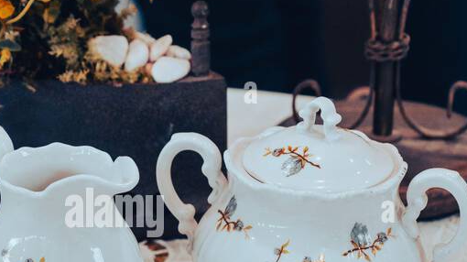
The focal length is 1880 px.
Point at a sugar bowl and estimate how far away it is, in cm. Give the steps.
Pixel: (311, 234)
Endpoints: (166, 202), (447, 260)
Size in pixels = √((447 - 166)² + (260 - 202)²) = 287 px
Physical size ≈ 13.6 cm
Depth = focal length × physical size / size in pixels = 1880 × 13.6 / 287 = 89.1 cm
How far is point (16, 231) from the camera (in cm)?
89.3
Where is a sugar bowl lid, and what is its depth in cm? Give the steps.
Pixel: (317, 155)
Endpoints: (241, 153), (396, 159)
Size in pixels = √((396 - 241)² + (159 - 153)²) = 155 px
Physical size ≈ 7.4 cm
Depth = focal length × physical size / size in pixels = 1880 × 7.4 / 155 = 89.8 cm
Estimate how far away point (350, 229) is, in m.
0.884
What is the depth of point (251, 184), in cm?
89.2
